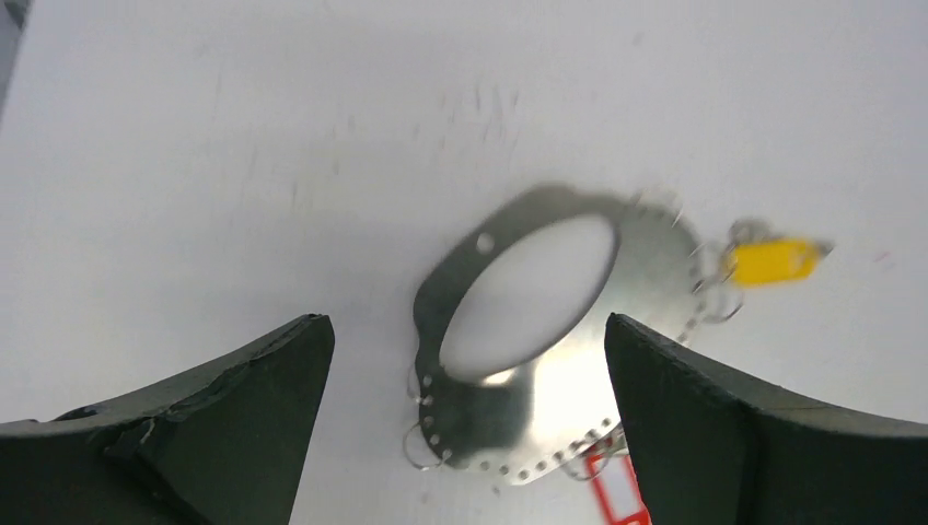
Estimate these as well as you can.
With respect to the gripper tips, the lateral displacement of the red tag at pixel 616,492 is 7.2 centimeters right.
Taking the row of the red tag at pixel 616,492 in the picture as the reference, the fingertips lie above it.
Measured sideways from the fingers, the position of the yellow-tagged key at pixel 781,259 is 16.9 centimeters right.
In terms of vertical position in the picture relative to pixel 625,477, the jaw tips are further up.
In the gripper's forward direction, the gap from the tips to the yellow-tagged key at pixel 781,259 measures 8.4 centimeters.
